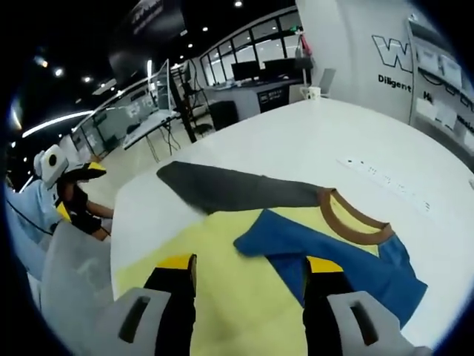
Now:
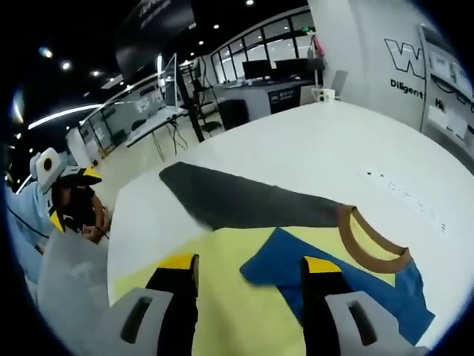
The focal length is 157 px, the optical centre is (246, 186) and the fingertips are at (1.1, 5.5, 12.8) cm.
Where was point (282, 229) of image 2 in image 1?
[269, 210]
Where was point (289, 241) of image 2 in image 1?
[276, 219]
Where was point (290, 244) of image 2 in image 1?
[277, 222]
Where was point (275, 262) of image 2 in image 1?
[264, 236]
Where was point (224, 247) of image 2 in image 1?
[218, 227]
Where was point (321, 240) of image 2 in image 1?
[305, 218]
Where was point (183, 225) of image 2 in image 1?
[180, 215]
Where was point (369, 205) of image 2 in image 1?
[350, 189]
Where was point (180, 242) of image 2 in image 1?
[178, 228]
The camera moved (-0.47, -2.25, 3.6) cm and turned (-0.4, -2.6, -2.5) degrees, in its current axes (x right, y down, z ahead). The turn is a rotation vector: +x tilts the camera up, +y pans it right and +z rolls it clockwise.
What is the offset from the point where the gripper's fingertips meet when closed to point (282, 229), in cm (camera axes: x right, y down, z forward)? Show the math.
Same point in image 1: (269, 210)
Lens distortion: too large to triangulate
Estimated depth ≈ 21.2 cm
Right of the camera ≈ 5.1 cm
Down from the camera ≈ 6.2 cm
From the fingertips = (right, down, depth) − fingertips = (5.1, 6.2, 21.2) − (1.1, 5.5, 12.8) = (4.0, 0.7, 8.4) cm
Between the fingers? no
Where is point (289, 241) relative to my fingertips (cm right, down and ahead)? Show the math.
Same point in image 1: (276, 219)
Lens distortion: too large to triangulate
Estimated depth ≈ 19.6 cm
Right of the camera ≈ 5.8 cm
Down from the camera ≈ 7.4 cm
From the fingertips = (right, down, depth) − fingertips = (5.8, 7.4, 19.6) − (1.1, 5.5, 12.8) = (4.7, 1.9, 6.8) cm
Between the fingers? no
